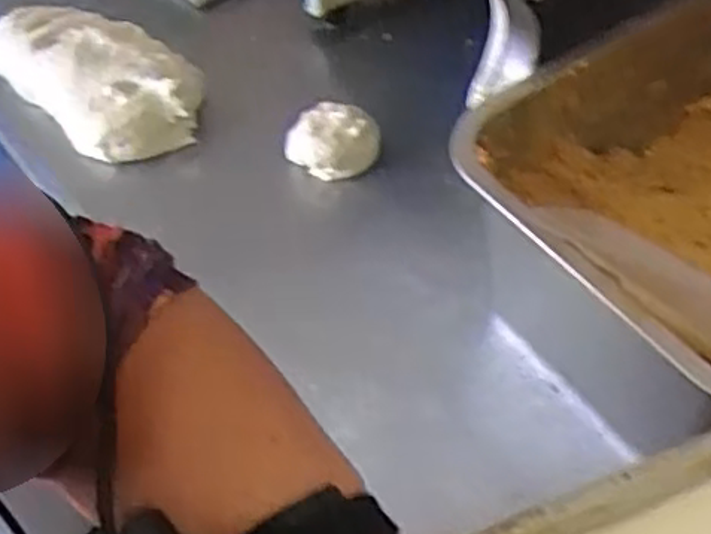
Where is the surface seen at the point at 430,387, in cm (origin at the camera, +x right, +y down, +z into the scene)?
(4.9, 8.0, 61.9)

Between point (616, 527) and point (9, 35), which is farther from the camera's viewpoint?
point (9, 35)

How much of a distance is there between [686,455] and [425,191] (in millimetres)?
382

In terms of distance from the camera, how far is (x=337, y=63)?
2.748 feet

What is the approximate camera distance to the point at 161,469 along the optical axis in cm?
33.9

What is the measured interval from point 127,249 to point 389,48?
1.711ft

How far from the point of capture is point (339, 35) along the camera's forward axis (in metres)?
0.85

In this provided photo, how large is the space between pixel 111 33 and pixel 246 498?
1.813 ft

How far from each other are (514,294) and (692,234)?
197 mm

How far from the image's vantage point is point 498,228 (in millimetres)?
741

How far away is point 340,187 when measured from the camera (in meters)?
0.75

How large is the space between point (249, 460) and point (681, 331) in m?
0.21

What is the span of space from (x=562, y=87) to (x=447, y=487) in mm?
278

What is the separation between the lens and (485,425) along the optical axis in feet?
2.02

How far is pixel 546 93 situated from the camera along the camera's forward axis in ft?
1.90

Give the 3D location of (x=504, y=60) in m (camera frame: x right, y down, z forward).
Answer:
(0.110, -0.153, 0.687)

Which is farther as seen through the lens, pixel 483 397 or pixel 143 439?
pixel 483 397

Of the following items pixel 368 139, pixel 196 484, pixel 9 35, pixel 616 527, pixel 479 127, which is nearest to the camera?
pixel 196 484

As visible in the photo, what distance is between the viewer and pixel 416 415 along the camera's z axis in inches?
24.65

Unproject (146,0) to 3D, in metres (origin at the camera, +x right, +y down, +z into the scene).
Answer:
(-0.200, -0.255, 0.895)

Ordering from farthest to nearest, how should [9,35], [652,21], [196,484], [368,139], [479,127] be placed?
[9,35] > [368,139] > [652,21] > [479,127] > [196,484]

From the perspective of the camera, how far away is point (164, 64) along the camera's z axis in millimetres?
771

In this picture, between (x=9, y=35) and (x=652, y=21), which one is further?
(x=9, y=35)
